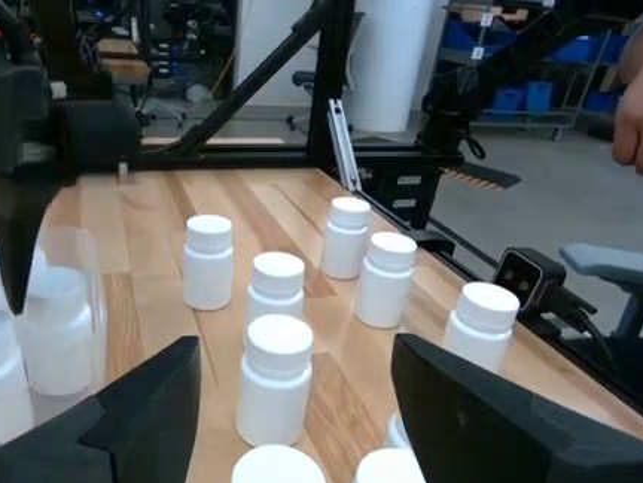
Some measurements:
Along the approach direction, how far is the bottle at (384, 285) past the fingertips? 25.4 centimetres.
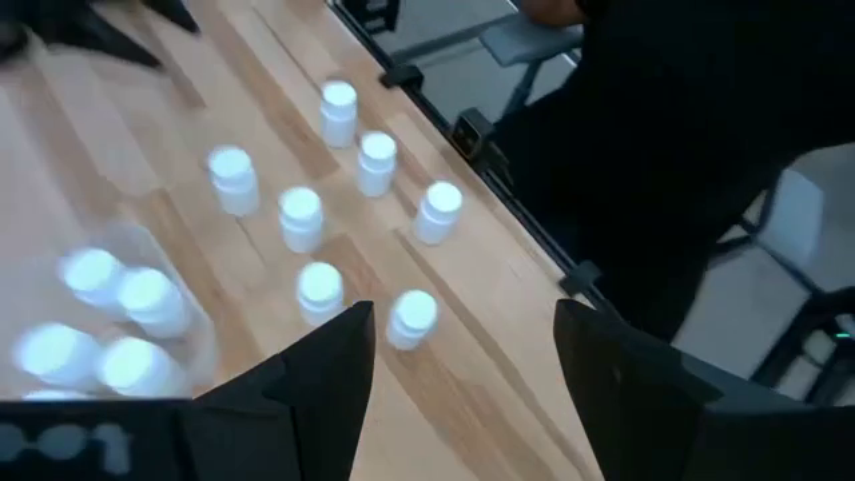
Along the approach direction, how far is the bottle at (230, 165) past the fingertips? 30.8 centimetres.
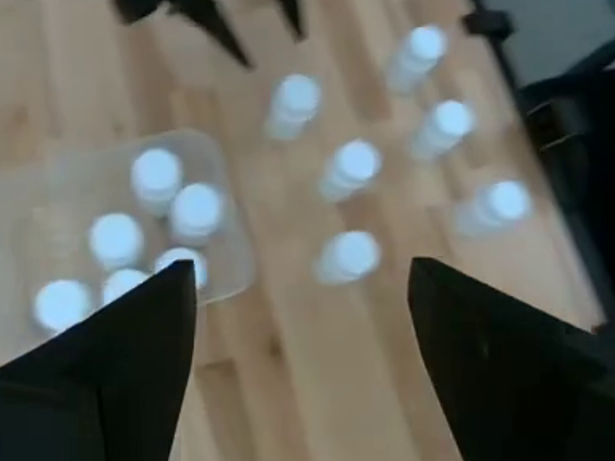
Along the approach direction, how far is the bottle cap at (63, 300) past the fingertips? 22.9 centimetres.
